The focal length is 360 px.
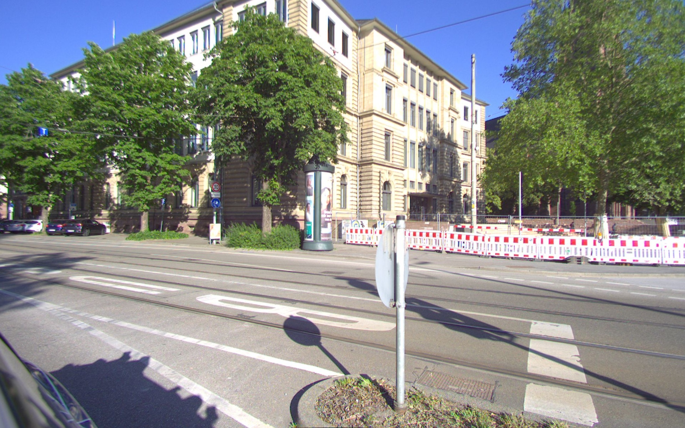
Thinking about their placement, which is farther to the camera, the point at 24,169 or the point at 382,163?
the point at 24,169

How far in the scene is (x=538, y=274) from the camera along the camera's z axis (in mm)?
11244

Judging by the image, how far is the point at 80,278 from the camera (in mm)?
9168

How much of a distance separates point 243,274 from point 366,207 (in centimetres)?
2344

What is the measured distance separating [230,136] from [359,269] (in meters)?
9.05

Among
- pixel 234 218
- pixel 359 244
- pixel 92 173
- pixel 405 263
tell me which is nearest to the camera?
pixel 405 263

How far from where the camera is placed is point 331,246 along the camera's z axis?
1837 centimetres

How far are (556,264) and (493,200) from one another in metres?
54.1

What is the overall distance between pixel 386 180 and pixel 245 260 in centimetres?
2241

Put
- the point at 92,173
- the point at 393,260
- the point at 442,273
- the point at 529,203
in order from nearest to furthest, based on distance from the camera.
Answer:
the point at 442,273, the point at 393,260, the point at 92,173, the point at 529,203

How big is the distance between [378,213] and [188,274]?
24674 millimetres

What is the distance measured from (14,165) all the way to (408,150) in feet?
124

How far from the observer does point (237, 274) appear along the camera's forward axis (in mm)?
10048

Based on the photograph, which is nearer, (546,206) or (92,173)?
(92,173)

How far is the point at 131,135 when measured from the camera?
23.8 metres

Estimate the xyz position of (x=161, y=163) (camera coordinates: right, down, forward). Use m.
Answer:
(-12.43, -3.39, 25.20)

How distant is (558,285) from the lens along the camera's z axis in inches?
343

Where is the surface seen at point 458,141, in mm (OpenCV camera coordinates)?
(16197, -9238, 47543)

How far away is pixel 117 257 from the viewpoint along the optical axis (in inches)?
572

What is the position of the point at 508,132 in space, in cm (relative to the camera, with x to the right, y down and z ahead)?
(1385, -628, 2877)

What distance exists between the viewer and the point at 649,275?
35.9 ft

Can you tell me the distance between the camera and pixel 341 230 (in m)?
26.7

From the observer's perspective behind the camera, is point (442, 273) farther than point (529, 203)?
No
